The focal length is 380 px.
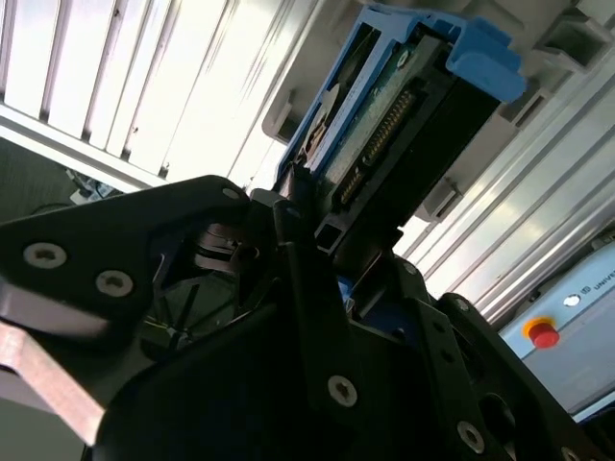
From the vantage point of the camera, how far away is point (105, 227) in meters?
0.078

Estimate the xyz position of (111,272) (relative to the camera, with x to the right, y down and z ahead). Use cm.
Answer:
(-3.5, 0.8, 6.9)

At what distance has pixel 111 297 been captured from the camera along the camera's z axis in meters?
0.065

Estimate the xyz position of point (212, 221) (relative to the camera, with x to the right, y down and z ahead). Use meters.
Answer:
(-0.024, -0.002, 0.101)

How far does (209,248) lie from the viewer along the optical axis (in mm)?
107

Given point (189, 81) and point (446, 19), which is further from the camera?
point (189, 81)

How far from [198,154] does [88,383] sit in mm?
346

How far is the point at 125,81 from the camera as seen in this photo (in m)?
0.346

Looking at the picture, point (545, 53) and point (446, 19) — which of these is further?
point (545, 53)

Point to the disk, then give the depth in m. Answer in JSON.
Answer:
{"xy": [384, 126], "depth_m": 0.110}

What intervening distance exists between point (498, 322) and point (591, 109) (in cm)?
27.4

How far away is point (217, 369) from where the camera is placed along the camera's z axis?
0.066 meters

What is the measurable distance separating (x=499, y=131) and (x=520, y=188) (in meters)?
0.076

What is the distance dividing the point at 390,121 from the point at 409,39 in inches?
1.35

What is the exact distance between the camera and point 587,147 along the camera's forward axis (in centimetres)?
37.0

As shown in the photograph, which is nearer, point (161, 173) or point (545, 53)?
point (545, 53)

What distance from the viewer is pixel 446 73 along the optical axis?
97mm

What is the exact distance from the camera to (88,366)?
0.062 meters
